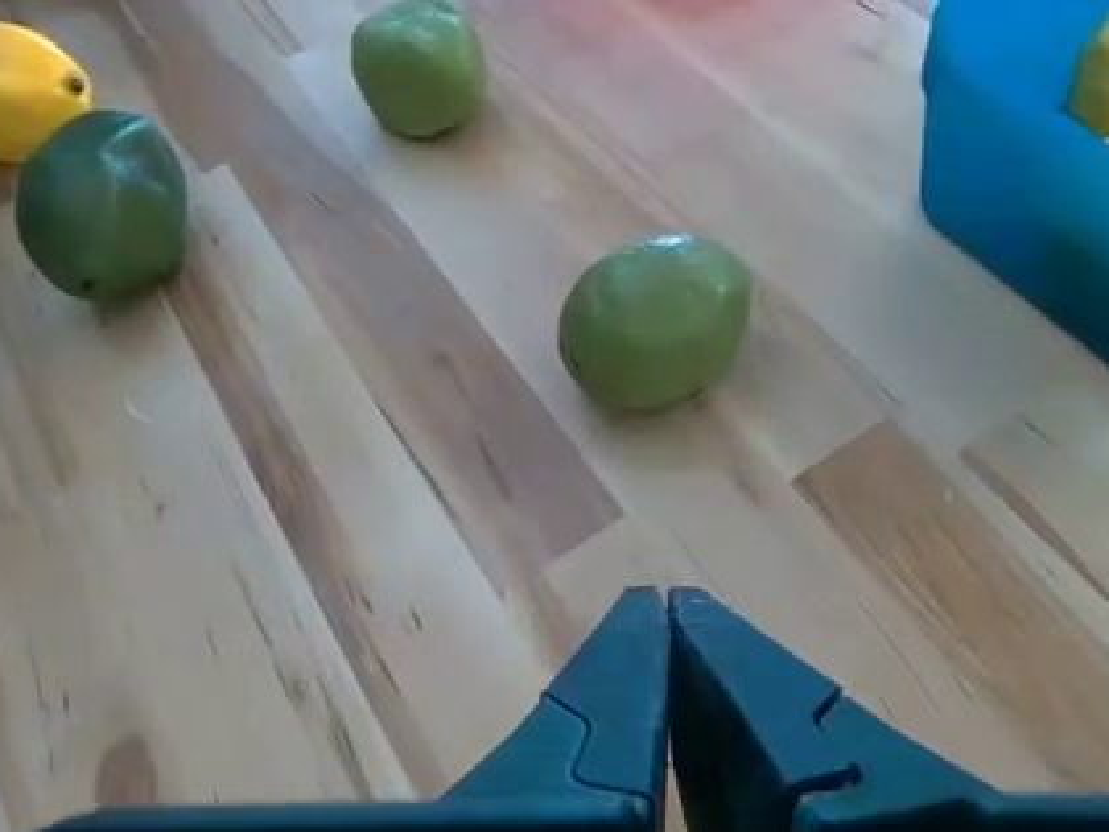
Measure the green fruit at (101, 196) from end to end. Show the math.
Real size ≈ 6.5 cm
Edges: (101, 112), (101, 299)
Size in the image = 299 - 112 = 187 px
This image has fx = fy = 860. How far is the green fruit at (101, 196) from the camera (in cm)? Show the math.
Depth = focal length · real size / size in the image = 860 · 6.5 / 187 = 29.9 cm
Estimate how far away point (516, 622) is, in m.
0.236
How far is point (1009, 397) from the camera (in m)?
0.255
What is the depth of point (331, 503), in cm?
26.1
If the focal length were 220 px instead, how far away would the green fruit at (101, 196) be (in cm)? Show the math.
Depth = focal length · real size / size in the image = 220 · 6.5 / 187 = 7.6 cm
